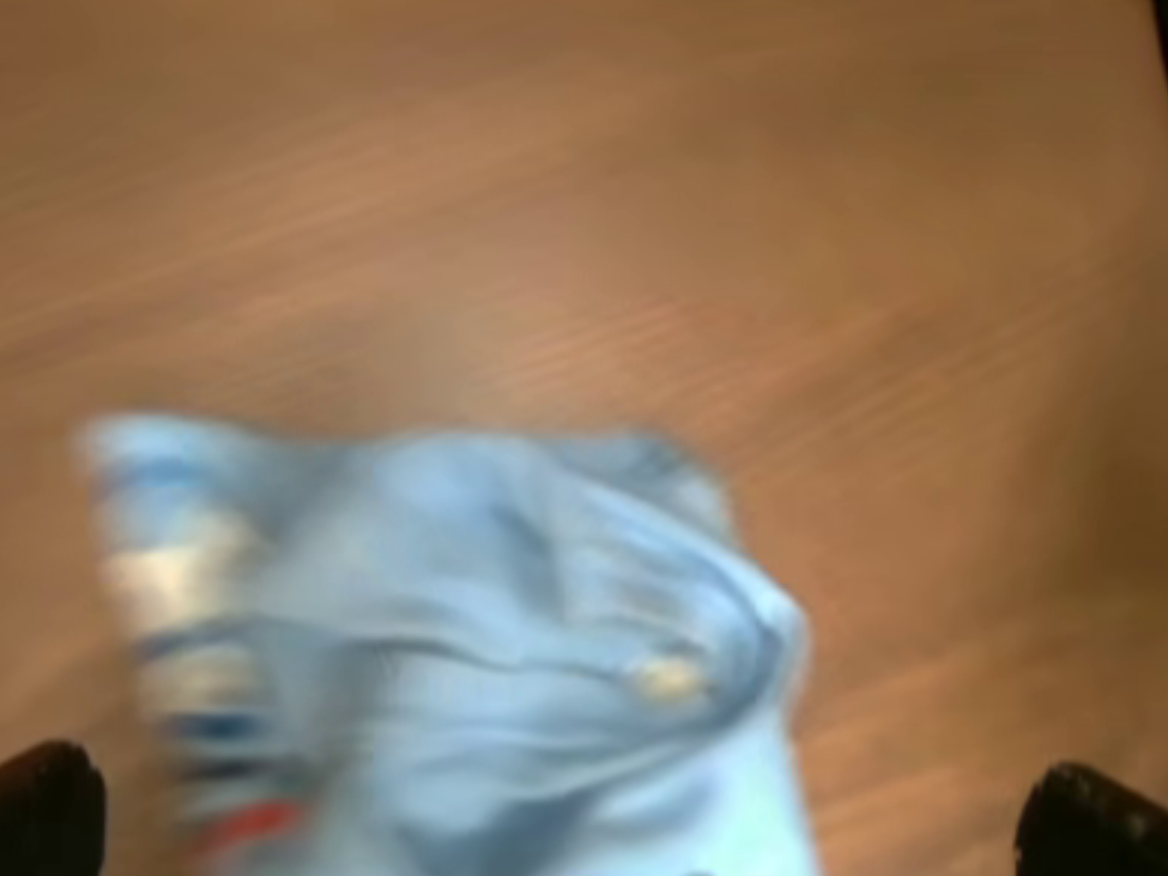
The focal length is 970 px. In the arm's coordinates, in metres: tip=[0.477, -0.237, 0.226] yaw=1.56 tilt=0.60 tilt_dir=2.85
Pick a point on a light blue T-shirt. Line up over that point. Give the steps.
Light blue T-shirt: pixel (467, 641)
Going straight down, the gripper lands at: (445, 647)
Gap right in the image ≈ 0.006 m
Gap up in the image ≈ 0.002 m
Image right, in the arm's axes = (cos(yaw), sin(yaw)) = (cos(1.56), sin(1.56)) = (0.011, 1.000)
Image up, in the arm's axes = (-sin(yaw), cos(yaw)) = (-1.000, 0.011)
Move = gap right × image right + gap up × image up = 0.006 × (0.011, 1.000) + 0.002 × (-1.000, 0.011) = (-0.002, 0.006) m
Goal = tip + move = (0.477, -0.237) + (-0.002, 0.006) = (0.475, -0.231) m
Length of the move = √((-0.002)² + 0.006²) = 0.006 m
Lined up before moving (within 0.02 m)? 0.006 < 0.02, so yes
